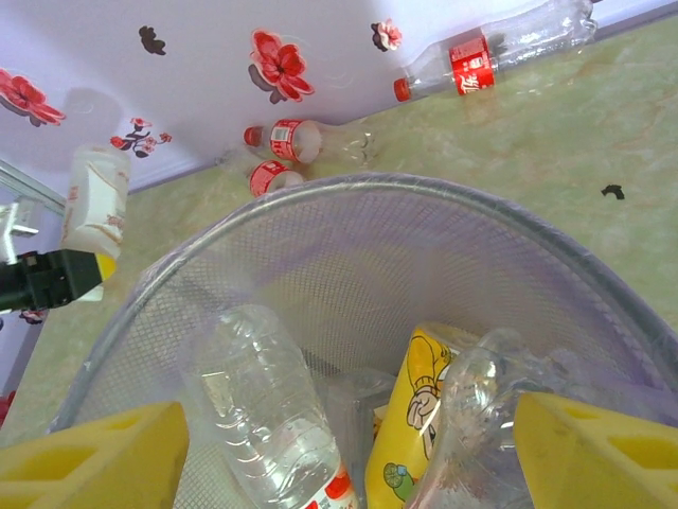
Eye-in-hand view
With only the camera's flash lighting them and equally reflective surfaces, which should I tell someone will look brighter, the shorter plastic bottle at (x=307, y=142) or the yellow bottle at (x=404, y=444)?

The yellow bottle.

If an editor dragged the two together until they overlapped, respecting occlusion by depth, which of the shorter plastic bottle at (x=307, y=142) or the yellow bottle at (x=404, y=444) would stay fully visible?

The yellow bottle.

